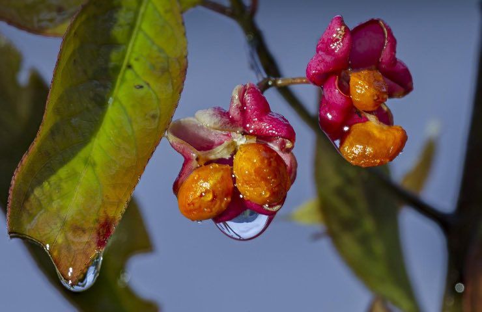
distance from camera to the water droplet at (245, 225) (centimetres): 9.9
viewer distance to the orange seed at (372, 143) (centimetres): 9.3
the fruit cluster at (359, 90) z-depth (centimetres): 9.6
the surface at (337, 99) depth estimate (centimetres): 9.7
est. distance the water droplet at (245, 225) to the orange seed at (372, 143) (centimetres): 1.6
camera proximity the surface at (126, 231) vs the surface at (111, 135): surface at (111, 135)
